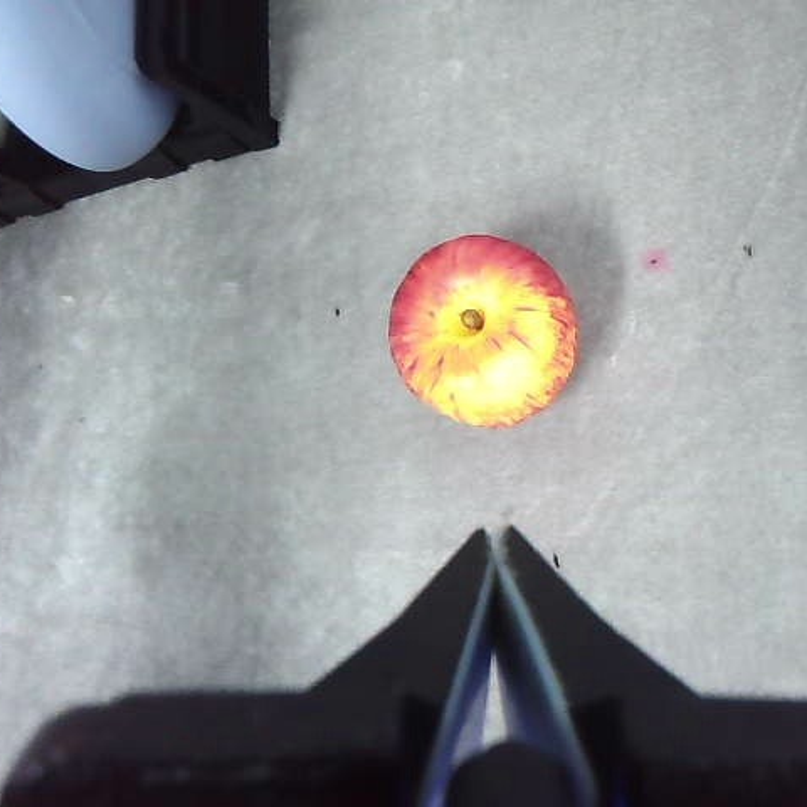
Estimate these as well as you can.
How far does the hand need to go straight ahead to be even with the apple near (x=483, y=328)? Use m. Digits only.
0.156

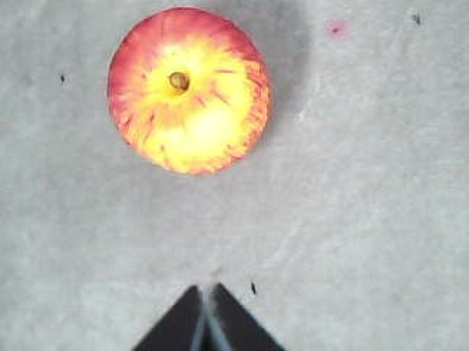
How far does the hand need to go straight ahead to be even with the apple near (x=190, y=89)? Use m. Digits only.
0.156

